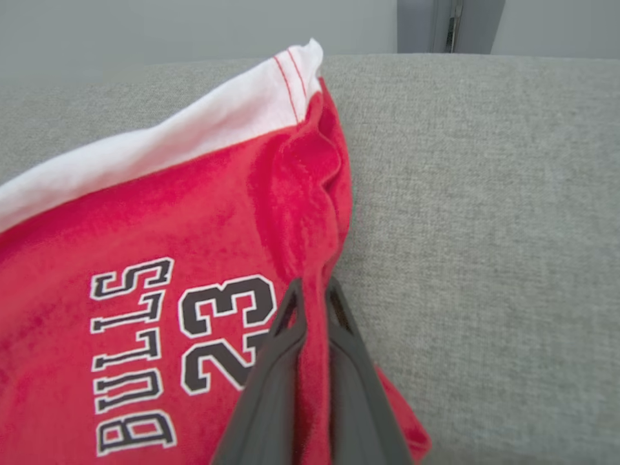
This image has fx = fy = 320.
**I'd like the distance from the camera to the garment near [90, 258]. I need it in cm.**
11.5 centimetres

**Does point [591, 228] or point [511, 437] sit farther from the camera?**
point [591, 228]

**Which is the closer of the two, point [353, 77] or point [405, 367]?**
point [405, 367]

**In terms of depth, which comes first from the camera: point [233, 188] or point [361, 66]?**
point [233, 188]

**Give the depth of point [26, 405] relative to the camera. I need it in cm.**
9.3 centimetres

